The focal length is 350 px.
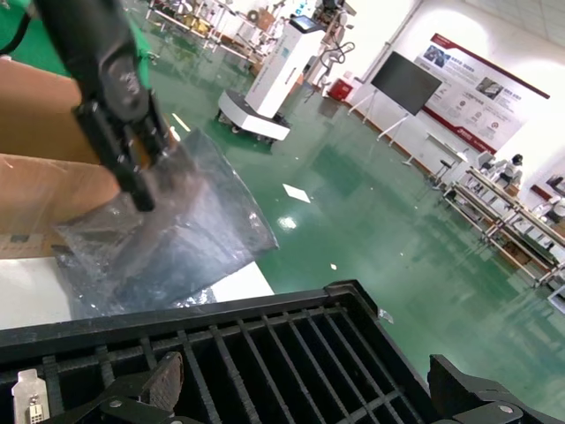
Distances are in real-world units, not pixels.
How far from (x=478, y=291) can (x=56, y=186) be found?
14.695 ft

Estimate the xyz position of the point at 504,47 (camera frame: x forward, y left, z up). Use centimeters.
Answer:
(641.8, -413.5, 313.5)

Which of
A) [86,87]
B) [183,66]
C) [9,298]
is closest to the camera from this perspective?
[86,87]

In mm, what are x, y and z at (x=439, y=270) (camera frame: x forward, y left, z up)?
(3773, -1697, -620)

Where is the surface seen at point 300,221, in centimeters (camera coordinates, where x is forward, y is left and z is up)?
(274.1, -12.8, -5.6)

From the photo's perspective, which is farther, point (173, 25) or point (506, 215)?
point (506, 215)

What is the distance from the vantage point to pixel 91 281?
1.455 ft

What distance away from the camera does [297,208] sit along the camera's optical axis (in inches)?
113.99

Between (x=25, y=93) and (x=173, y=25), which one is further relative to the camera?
(x=173, y=25)

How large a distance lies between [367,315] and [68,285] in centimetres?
41.9

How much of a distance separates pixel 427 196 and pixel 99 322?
6771 millimetres

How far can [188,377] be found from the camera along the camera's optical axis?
1.129 ft

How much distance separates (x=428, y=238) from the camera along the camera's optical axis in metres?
4.476

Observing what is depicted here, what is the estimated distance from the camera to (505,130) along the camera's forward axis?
6.361 meters

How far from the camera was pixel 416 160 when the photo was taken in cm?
741.9

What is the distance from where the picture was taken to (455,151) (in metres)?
6.842

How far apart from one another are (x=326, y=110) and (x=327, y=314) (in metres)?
7.061

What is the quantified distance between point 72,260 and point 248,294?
0.297 meters

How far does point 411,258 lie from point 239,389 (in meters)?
3.504

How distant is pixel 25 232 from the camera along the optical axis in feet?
1.414

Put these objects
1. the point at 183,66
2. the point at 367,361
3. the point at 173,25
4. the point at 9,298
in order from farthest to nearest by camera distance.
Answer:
1. the point at 173,25
2. the point at 183,66
3. the point at 367,361
4. the point at 9,298

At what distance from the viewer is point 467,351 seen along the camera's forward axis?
8.879ft

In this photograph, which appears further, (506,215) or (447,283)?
(506,215)
